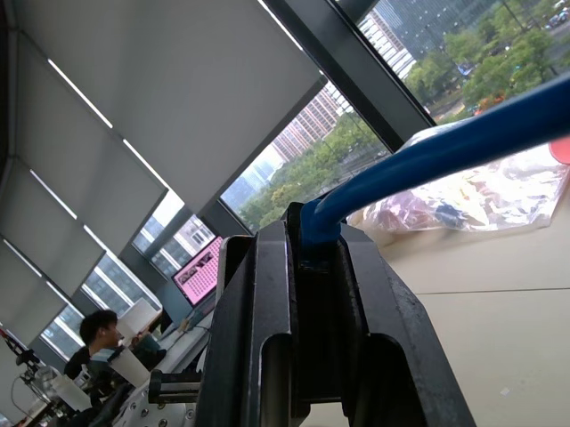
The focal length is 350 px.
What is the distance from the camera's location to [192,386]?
178 millimetres

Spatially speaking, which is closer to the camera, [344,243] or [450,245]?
[344,243]

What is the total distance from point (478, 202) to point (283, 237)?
49.6cm

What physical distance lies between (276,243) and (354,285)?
20 mm

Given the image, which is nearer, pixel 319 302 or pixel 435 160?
pixel 435 160

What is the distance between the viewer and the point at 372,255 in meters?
0.074

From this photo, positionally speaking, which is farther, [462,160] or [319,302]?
[319,302]

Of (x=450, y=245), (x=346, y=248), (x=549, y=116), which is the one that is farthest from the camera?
(x=450, y=245)

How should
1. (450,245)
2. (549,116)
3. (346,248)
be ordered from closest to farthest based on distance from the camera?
(549,116) → (346,248) → (450,245)

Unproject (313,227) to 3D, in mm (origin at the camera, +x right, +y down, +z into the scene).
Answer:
(7, 3, 76)

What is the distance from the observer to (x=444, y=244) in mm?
500

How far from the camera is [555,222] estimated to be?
38.1 cm

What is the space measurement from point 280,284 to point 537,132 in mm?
46

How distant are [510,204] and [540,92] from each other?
49.1 centimetres

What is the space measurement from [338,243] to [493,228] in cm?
45.7

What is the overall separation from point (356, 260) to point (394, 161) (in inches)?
0.89

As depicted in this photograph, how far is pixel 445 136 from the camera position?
5.3 centimetres

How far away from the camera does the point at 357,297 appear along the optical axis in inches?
2.53

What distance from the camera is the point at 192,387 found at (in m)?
0.177

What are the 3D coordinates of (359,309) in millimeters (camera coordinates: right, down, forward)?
(14, 17, 63)

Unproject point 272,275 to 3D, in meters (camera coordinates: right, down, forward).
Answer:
(-0.001, 0.012, 0.068)

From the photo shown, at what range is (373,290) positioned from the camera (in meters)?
0.065

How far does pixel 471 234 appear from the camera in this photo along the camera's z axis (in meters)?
0.469
